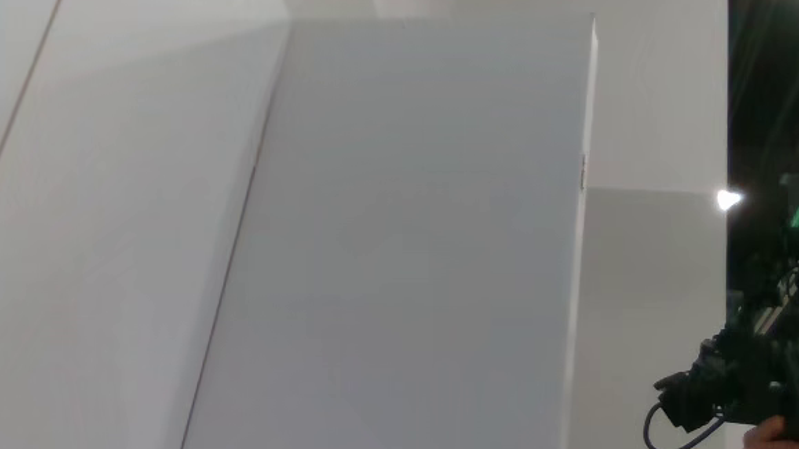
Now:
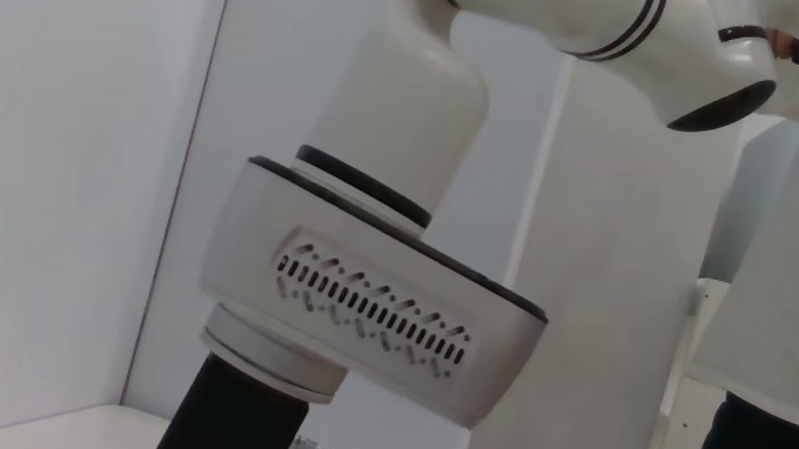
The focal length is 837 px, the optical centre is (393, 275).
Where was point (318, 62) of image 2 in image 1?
out of view
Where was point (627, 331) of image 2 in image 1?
out of view
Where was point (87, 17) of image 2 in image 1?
[41, 442]
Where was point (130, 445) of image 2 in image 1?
out of view
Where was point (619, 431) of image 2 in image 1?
out of view
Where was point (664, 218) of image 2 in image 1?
out of view
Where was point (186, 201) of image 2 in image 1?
out of view
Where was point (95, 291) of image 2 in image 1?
out of view
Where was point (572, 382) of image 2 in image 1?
out of view
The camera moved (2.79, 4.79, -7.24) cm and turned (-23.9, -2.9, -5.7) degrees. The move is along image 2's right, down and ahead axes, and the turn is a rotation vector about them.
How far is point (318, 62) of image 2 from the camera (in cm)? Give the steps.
Same point in image 1: out of view, so can't triangulate
Depth by eye: about 91.8 cm
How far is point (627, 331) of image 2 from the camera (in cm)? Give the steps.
Same point in image 1: out of view, so can't triangulate
Depth by eye: about 186.9 cm
